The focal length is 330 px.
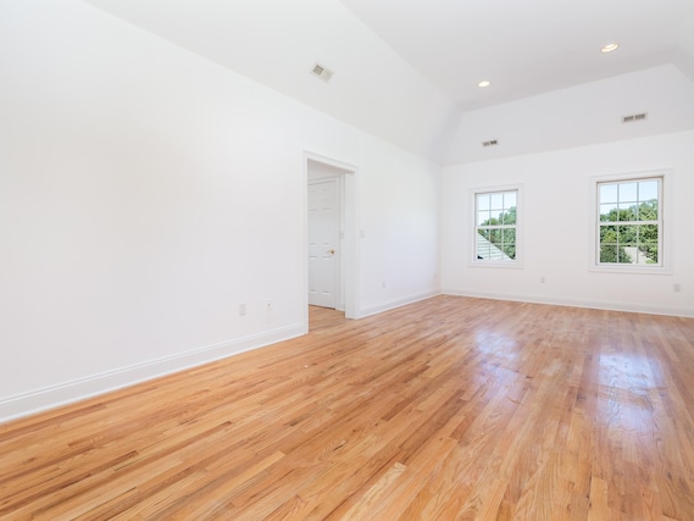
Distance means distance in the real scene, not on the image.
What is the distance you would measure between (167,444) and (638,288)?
255 inches

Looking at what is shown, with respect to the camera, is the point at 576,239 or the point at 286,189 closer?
the point at 286,189

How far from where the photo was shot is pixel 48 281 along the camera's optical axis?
213cm

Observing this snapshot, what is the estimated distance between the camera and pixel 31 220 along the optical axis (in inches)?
81.3

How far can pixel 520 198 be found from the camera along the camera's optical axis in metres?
6.03

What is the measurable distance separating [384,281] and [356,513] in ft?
13.3

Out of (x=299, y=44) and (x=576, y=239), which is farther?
(x=576, y=239)

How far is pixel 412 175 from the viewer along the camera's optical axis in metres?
5.87

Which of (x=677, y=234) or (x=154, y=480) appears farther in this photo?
(x=677, y=234)

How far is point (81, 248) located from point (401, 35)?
3.58 meters

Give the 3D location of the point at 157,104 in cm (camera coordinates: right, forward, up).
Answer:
(-147, 259, 122)

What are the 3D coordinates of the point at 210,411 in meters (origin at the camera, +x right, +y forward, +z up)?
(-0.85, 2.06, -0.94)

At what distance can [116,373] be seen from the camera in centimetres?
240

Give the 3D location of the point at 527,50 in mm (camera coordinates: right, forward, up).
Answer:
(2107, 3762, 2446)

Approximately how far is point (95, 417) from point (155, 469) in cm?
79

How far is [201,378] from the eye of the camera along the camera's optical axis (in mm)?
2570

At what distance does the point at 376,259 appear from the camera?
4.99 metres

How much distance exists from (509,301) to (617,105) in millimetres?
3424

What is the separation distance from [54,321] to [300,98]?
9.85ft

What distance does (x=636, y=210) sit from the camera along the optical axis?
5.18 metres

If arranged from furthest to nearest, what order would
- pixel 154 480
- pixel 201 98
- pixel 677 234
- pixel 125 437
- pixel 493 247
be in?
pixel 493 247 > pixel 677 234 > pixel 201 98 > pixel 125 437 > pixel 154 480

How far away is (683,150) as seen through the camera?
15.4ft

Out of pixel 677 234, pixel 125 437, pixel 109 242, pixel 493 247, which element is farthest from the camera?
pixel 493 247
